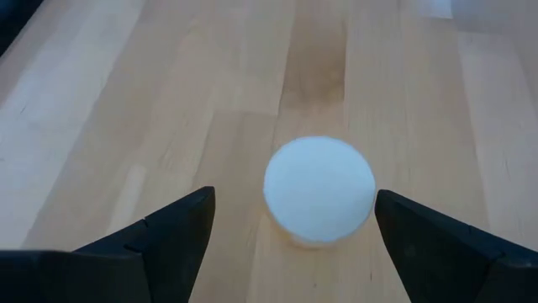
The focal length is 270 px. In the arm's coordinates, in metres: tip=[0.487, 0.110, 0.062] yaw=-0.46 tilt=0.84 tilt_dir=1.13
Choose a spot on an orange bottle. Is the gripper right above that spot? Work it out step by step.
Orange bottle: pixel (319, 190)
Where the gripper would land: (296, 201)
Offset right in the image ≈ 0.009 m
Offset up in the image ≈ 0.004 m
Image right, in the arm's axes = (cos(yaw), sin(yaw)) = (cos(-0.46), sin(-0.46)) = (0.896, -0.444)
Image up, in the arm's axes = (-sin(yaw), cos(yaw)) = (0.444, 0.896)
Move = offset right × image right + offset up × image up = 0.009 × (0.896, -0.444) + 0.004 × (0.444, 0.896) = (0.010, 0.000) m
New position = tip + move = (0.487, 0.110) + (0.010, 0.000) = (0.497, 0.110) m
Distance to move = √(0.010² + 0.000²) = 0.010 m
Lined up (within 0.02 m)? 0.010 < 0.02, so yes
